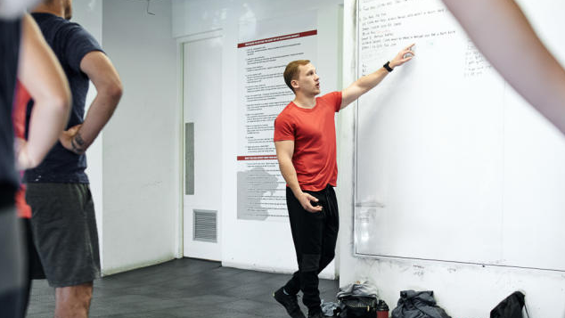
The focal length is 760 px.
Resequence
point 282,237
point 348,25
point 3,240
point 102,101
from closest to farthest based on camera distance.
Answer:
point 3,240 < point 102,101 < point 348,25 < point 282,237

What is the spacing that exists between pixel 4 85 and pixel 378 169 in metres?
4.31

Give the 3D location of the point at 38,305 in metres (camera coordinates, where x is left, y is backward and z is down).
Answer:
(1.69, -5.27, 1.02)

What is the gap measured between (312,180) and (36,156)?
3299 mm

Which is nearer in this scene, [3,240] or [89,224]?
[3,240]

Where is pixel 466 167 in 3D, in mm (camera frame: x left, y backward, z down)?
(-1074, -4401, 53)

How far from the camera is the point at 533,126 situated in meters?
4.10

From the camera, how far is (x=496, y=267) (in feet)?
14.0

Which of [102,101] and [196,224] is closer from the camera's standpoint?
[102,101]

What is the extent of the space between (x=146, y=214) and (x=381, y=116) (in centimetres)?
348

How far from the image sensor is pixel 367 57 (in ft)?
16.3

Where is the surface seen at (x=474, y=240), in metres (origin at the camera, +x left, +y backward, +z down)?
(-1.12, -4.37, 0.47)

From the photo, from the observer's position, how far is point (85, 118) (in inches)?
91.1

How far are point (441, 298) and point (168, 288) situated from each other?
8.11 ft

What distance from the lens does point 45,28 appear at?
2360 mm

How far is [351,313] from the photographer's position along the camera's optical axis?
15.4 feet

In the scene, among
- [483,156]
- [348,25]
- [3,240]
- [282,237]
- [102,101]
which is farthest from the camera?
[282,237]

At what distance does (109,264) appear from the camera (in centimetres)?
716

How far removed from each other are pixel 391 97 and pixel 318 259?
1.12m

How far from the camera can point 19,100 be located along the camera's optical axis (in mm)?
2043

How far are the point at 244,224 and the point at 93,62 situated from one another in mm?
4907

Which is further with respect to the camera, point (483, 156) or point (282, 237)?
point (282, 237)

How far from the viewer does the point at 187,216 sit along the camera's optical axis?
783 centimetres
